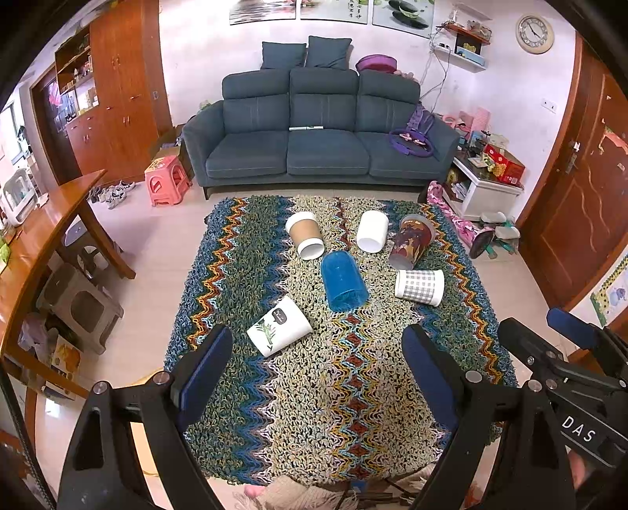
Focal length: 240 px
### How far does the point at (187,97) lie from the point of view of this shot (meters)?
roughly 1.635 m

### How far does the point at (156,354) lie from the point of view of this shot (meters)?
roughly 0.928 m

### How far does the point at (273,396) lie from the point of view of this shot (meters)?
roughly 0.313 m

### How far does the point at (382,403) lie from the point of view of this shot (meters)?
roughly 0.309 m

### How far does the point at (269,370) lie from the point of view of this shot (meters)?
roughly 0.341 m

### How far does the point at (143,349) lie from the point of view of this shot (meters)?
roughly 0.930 m

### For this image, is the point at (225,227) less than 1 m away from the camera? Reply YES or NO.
YES

